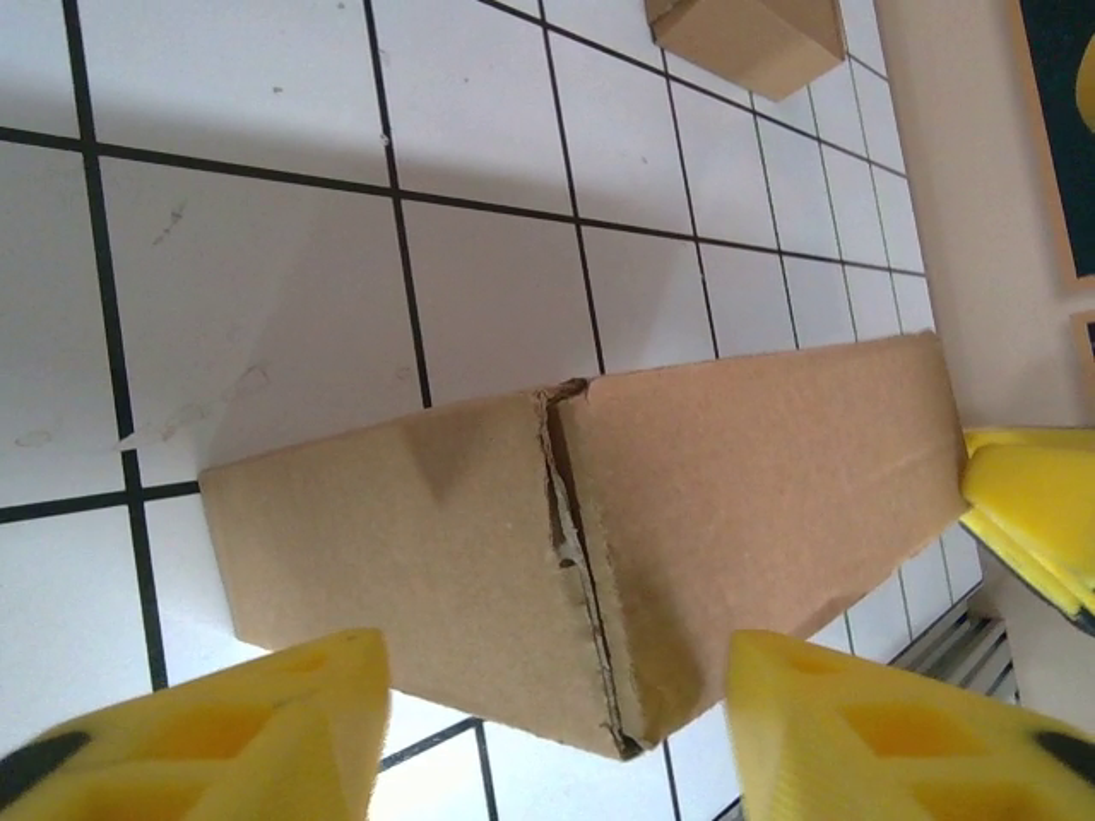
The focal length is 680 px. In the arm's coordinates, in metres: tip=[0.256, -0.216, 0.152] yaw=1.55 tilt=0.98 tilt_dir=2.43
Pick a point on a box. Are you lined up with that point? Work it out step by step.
Box: at (582, 548)
Where the gripper would land, going straight down: (554, 660)
Gap right in the picture ≈ -0.001 m
Gap up in the picture ≈ 0.015 m
Picture right, in the arm's axes = (cos(yaw), sin(yaw)) = (cos(1.55), sin(1.55)) = (0.021, 1.000)
Picture up, in the arm's axes = (-sin(yaw), cos(yaw)) = (-1.000, 0.021)
Move = gap right · picture right + gap up · picture up = -0.001 · (0.021, 1.000) + 0.015 · (-1.000, 0.021) = (-0.015, -0.001) m
New position = tip + move = (0.256, -0.216) + (-0.015, -0.001) = (0.241, -0.217) m
Distance to move = √((-0.015)² + (-0.001)²) = 0.015 m
Lined up (within 0.02 m)? 0.015 < 0.02, so yes
